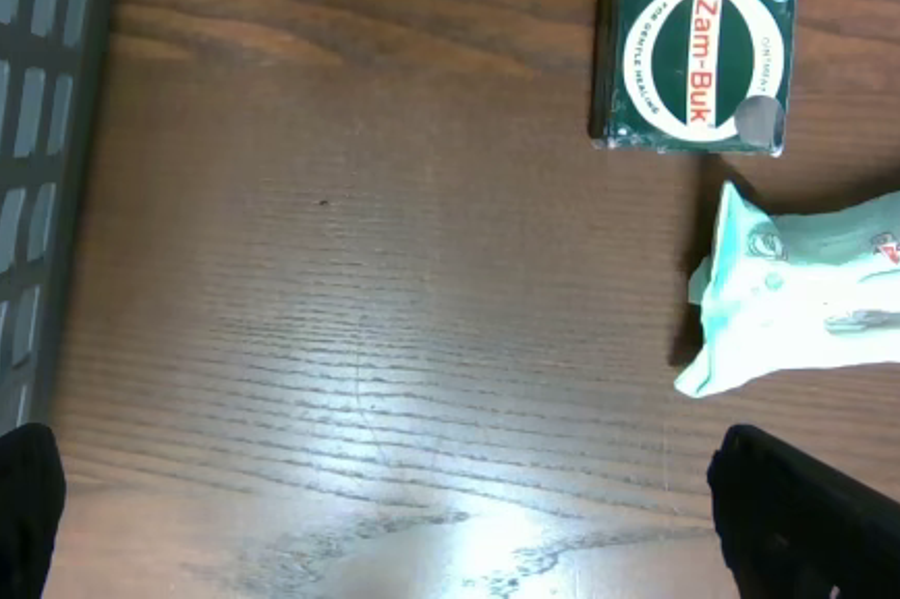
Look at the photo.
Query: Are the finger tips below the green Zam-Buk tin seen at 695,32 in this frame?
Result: yes
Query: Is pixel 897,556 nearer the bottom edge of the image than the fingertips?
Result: yes
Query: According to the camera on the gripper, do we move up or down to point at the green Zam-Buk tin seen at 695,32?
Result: up
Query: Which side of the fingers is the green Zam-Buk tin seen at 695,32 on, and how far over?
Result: 0.109m right
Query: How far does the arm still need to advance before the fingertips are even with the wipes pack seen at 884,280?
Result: 0.123m
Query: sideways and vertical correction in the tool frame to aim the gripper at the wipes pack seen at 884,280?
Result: 0.171m right / 0.043m down
